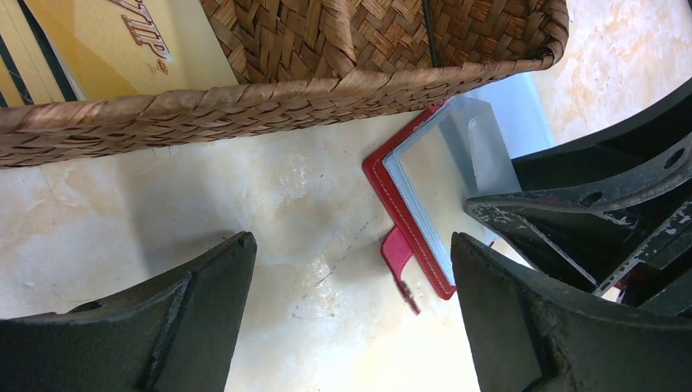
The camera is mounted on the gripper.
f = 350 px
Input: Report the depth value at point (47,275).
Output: About 4.8 in from the camera.
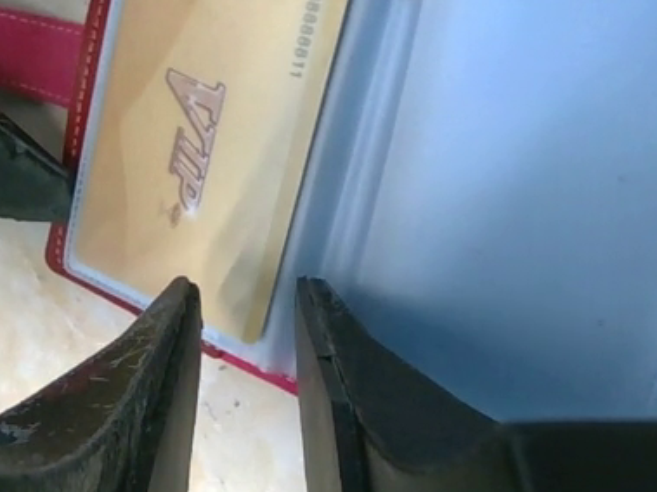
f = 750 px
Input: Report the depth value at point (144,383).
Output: About 3.6 in from the camera.
